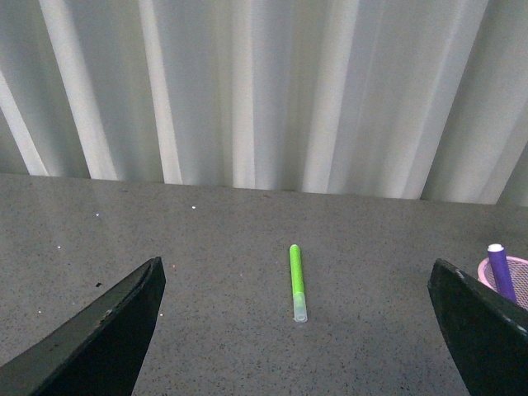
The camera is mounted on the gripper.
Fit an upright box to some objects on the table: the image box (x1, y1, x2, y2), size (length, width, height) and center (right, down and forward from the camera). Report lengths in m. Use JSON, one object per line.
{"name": "green marker", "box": [290, 244, 308, 323], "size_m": [0.124, 0.017, 0.016], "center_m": [0.046, 0.115, 0.457]}

